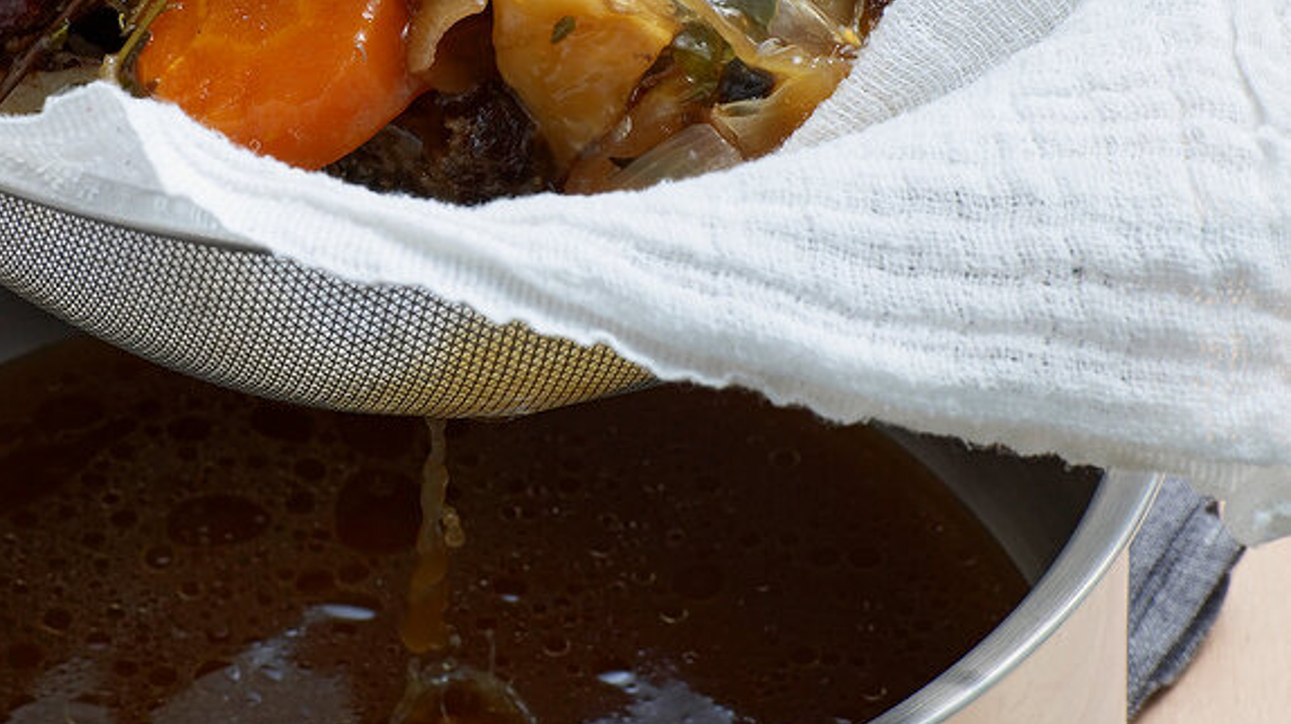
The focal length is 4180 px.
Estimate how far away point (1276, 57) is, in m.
0.480
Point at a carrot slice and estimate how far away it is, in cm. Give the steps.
Position in the image: (289, 39)
Edges: (140, 77), (408, 3)
Size in pixels = √((408 − 140)² + (77 − 3)²) = 278 px
Real size ≈ 3.5 cm
Distance = focal length × real size / size in pixels = 4180 × 3.5 / 278 = 52.6 cm
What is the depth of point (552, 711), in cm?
59.3
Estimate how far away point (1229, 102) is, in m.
0.476
